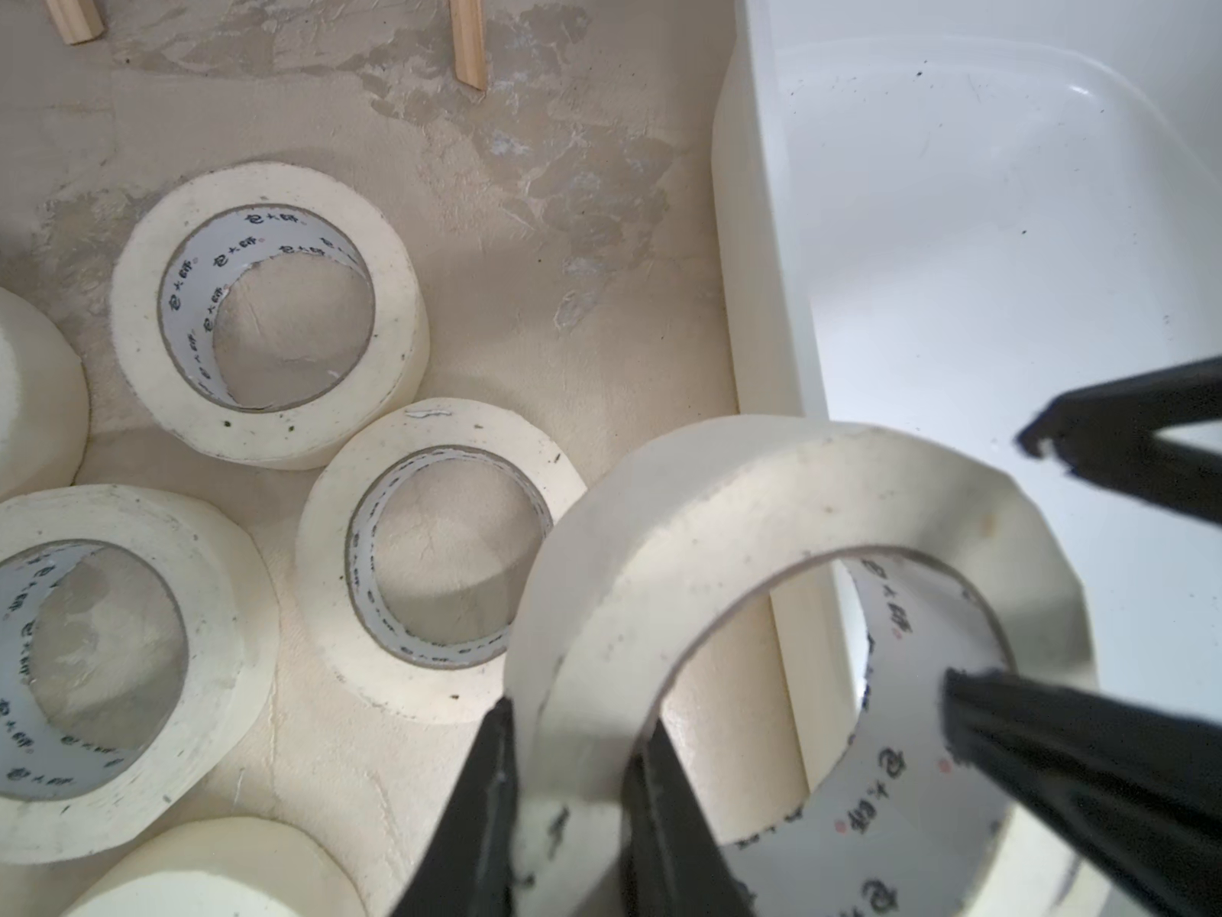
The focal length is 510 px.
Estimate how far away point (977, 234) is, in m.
0.288
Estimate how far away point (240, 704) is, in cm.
19.0
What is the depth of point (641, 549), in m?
0.074
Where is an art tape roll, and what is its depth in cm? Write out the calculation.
Location: (257, 212)
Edges: (145, 403), (388, 224)
Apparent span = √((388 - 145)² + (403 - 224)²) = 302 px
True span ≈ 11.0 cm
Depth = focal length · true span / apparent span = 510 · 11.0 / 302 = 18.6 cm
